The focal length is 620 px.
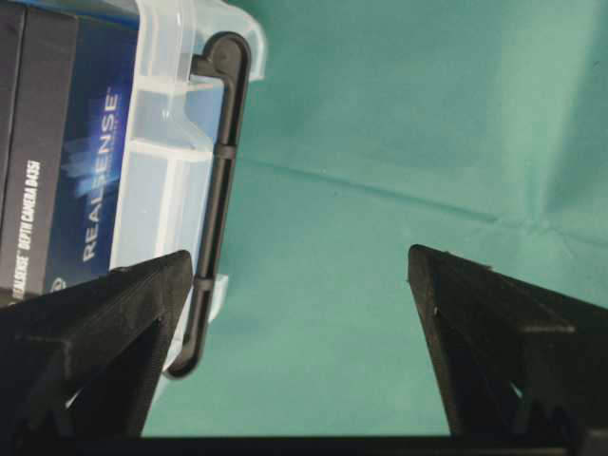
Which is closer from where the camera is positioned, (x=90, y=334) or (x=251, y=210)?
(x=90, y=334)

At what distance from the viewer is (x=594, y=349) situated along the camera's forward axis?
0.09 m

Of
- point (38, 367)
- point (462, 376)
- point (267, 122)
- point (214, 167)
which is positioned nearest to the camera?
point (38, 367)

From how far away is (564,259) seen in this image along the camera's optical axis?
0.35 meters

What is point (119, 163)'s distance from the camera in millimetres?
308

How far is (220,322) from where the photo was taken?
15.39 inches

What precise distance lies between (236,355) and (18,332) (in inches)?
12.12

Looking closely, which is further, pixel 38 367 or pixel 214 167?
pixel 214 167

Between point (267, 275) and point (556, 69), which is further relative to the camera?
point (267, 275)

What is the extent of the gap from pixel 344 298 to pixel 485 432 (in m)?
0.26

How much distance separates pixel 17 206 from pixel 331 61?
182 mm

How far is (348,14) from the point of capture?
0.34 meters

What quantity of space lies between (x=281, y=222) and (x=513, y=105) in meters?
0.15

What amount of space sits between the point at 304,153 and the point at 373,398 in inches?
6.28

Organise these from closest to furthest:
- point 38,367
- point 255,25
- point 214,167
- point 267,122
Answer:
point 38,367, point 214,167, point 255,25, point 267,122

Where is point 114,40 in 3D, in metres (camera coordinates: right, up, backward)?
(-0.081, 0.085, -0.268)

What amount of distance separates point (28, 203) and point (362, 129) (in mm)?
182

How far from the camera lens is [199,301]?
0.901 ft

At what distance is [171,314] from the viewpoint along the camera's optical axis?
0.497 ft

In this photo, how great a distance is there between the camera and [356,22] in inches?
13.31

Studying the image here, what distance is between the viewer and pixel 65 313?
0.10m

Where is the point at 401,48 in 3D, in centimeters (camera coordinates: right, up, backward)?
(5.5, 10.2, -33.8)

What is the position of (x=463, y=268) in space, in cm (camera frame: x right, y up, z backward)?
(3.4, -0.7, -13.0)
